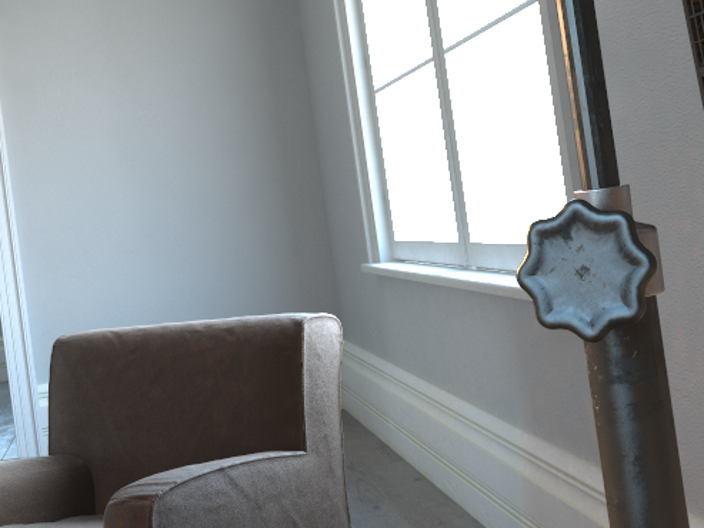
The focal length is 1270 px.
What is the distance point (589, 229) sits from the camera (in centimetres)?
49

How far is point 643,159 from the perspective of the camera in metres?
2.42

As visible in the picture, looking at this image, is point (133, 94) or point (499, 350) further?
point (133, 94)

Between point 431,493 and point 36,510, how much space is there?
1.78 meters

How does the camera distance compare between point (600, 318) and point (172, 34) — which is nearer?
point (600, 318)

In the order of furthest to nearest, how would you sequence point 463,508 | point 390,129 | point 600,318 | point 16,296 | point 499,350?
point 16,296
point 390,129
point 463,508
point 499,350
point 600,318

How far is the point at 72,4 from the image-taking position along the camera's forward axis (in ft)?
20.6

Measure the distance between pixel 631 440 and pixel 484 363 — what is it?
3.32 metres

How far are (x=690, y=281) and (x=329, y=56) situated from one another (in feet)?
11.9

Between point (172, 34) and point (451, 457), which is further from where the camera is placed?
point (172, 34)

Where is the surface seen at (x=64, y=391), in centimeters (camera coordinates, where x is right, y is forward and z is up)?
(-72, 322, -32)

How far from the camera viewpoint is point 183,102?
6.38 meters

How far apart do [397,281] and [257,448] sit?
81.9 inches

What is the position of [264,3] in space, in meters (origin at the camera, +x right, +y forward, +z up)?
(-0.45, 6.44, 1.34)

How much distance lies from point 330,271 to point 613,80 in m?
4.10

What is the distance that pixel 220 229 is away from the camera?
6432 mm

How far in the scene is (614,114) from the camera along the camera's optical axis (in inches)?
99.4

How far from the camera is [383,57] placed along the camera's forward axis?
5.11 meters

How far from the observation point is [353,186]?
18.3 feet

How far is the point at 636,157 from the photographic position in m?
2.45

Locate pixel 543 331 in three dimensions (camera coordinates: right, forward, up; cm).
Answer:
(48, 320, -17)

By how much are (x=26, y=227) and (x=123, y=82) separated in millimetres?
868

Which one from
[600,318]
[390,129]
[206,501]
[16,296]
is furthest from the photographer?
[16,296]
